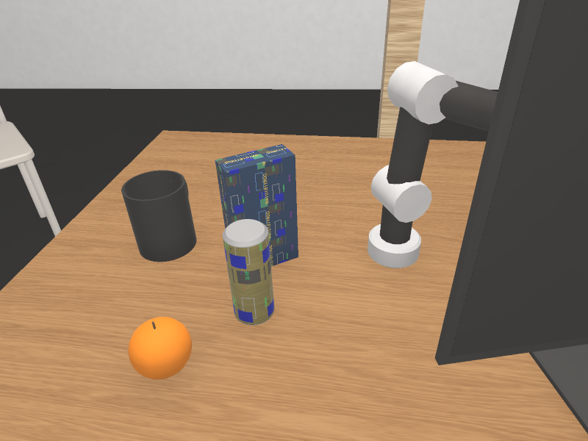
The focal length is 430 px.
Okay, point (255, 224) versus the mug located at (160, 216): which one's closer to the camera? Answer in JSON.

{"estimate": "point (255, 224)"}

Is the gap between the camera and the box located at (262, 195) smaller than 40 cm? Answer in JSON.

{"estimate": false}

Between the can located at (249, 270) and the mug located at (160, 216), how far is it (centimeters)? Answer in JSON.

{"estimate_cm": 19.7}

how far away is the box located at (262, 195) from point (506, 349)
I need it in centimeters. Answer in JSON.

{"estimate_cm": 33.3}

